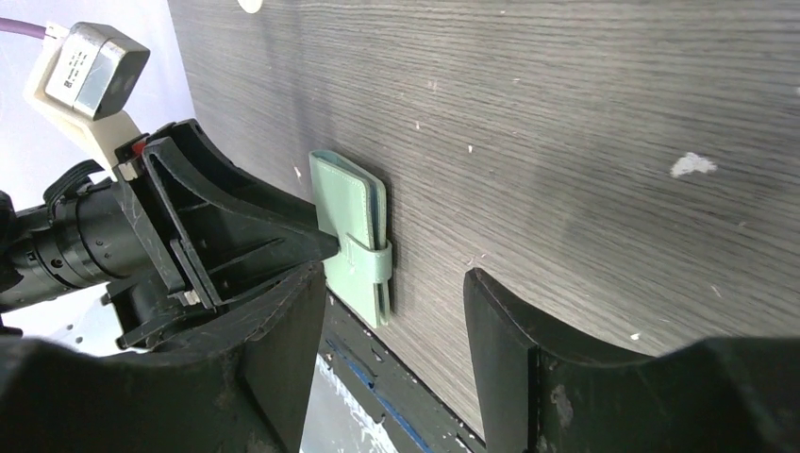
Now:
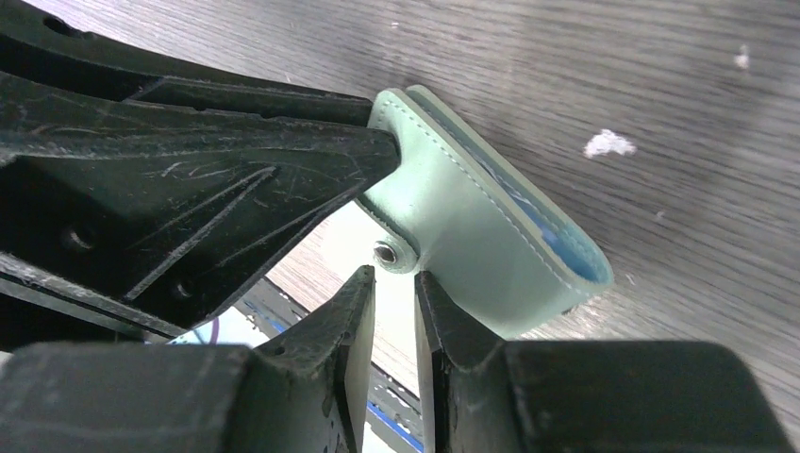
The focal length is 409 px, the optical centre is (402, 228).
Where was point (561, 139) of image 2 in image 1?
[651, 163]
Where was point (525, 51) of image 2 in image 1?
[622, 94]
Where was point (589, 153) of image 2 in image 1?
[675, 173]
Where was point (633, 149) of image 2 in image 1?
[714, 168]
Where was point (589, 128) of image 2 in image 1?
[675, 152]
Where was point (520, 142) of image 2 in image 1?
[614, 168]
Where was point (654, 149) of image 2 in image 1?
[733, 167]
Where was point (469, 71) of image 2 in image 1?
[574, 112]
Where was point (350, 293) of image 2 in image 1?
on the gripper
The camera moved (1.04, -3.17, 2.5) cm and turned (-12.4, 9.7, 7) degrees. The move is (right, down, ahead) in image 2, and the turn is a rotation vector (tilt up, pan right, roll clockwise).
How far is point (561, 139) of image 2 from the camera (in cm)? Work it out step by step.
In image 1: (651, 163)
Lens distortion: small
Without the rotation = (651, 163) rotated by (12.4, -9.7, -7) degrees = (562, 51)
Shift in y = 51 − 139 = -88 px
Pixels from centre = 51 − 228 = -177 px
Depth = (focal length × move down − pixels from centre × move ahead) ÷ shift = (409 × (-3.17) − (-177) × 2.5) ÷ (-88) = (-1296.53 − (-442.5)) ÷ (-88) = -854.03 ÷ (-88) = 9.7 cm
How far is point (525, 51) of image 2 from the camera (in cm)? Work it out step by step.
In image 1: (622, 94)
Lens distortion: small
Without the rotation = (622, 94) rotated by (12.4, -9.7, -7) degrees = (534, -22)
Shift in y = -22 − 51 = -73 px
Pixels from centre = -22 − 228 = -250 px
Depth = (focal length × move down − pixels from centre × move ahead) ÷ shift = (409 × (-3.17) − (-250) × 2.5) ÷ (-73) = (-1296.53 − (-625)) ÷ (-73) = -671.53 ÷ (-73) = 9.2 cm
